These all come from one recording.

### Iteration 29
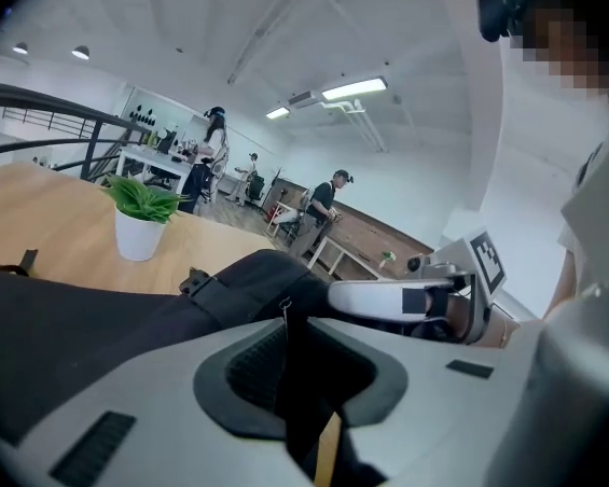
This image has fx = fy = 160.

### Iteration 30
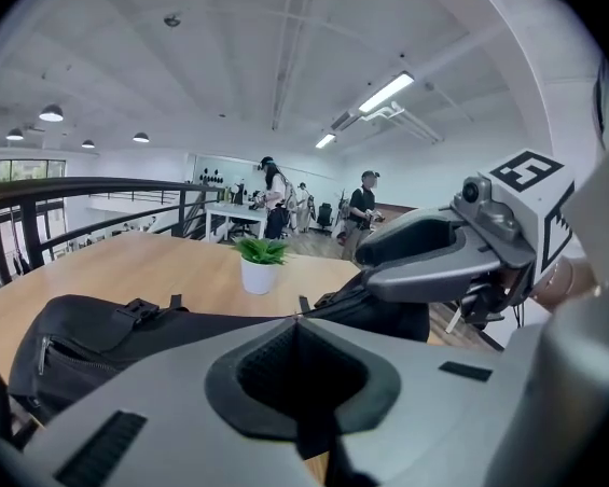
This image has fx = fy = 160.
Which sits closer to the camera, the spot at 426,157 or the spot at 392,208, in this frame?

The spot at 426,157 is closer.

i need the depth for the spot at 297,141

Somewhere near 16.3 ft.

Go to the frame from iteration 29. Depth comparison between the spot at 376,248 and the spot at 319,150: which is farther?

I'd go with the spot at 319,150.

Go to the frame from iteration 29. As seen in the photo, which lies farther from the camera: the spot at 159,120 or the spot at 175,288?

Looks like the spot at 159,120.

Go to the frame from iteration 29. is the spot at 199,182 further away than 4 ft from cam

yep

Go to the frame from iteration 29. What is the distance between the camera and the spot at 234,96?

About 11.7 ft.

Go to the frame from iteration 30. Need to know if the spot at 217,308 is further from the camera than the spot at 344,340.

yep

